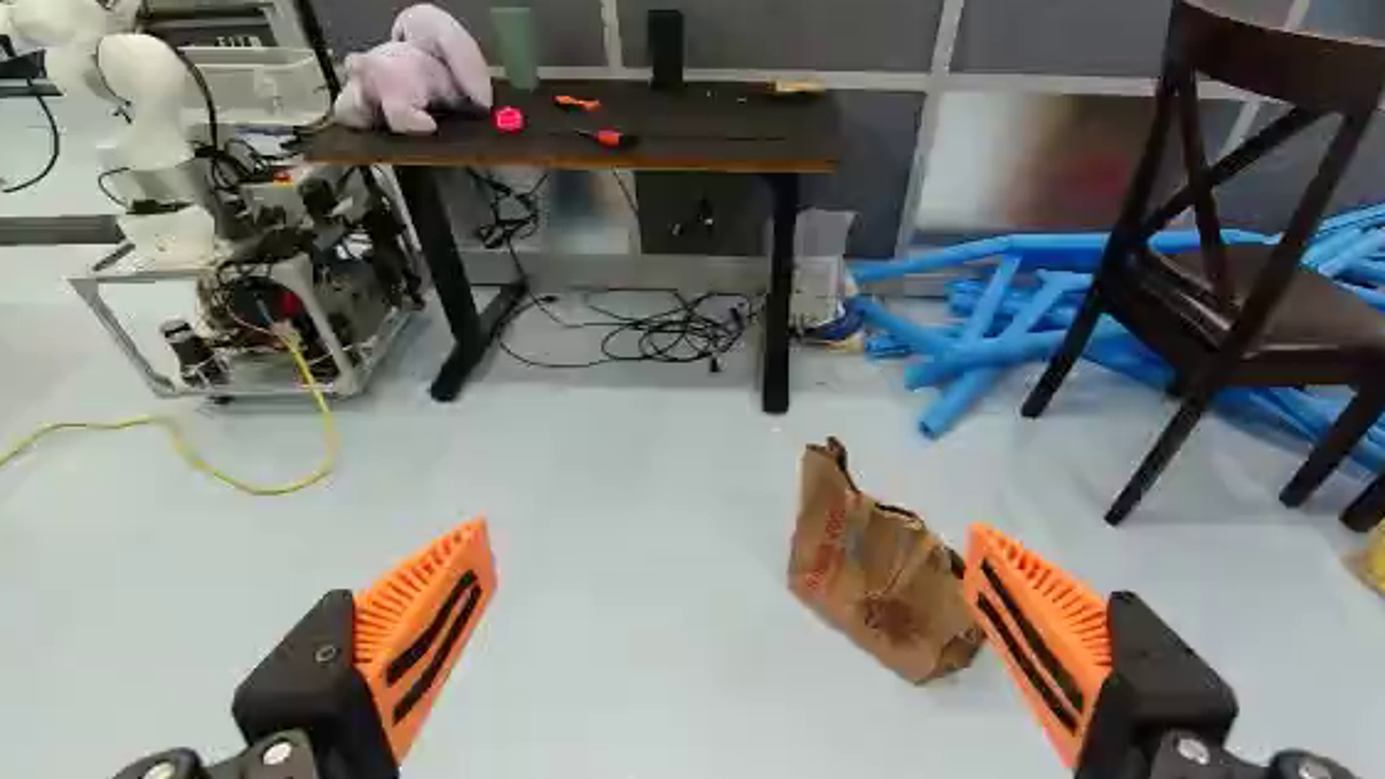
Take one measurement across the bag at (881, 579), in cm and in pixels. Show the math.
Physical span ≈ 37.9 cm
Edge pixels: (797, 500), (969, 662)
Apparent span = √((969 − 797)² + (662 − 500)²) = 236 px
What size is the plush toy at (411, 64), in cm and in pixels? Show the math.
Physical span ≈ 26.9 cm
Edge pixels: (411, 6), (411, 134)
Apparent span = 134 − 6 = 128 px
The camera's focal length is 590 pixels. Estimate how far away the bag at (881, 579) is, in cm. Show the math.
Distance = focal length × physical span / apparent span = 590 × 37.9 / 236 = 94.8 cm
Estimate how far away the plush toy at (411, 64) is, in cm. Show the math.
Distance = focal length × physical span / apparent span = 590 × 26.9 / 128 = 124.0 cm
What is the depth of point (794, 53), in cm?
153.1
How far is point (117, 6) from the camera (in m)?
0.992
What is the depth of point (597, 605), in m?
1.118
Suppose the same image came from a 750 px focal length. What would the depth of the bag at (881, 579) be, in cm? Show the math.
Distance = focal length × physical span / apparent span = 750 × 37.9 / 236 = 120.4 cm
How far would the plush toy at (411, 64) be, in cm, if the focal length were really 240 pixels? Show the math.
Distance = focal length × physical span / apparent span = 240 × 26.9 / 128 = 50.4 cm
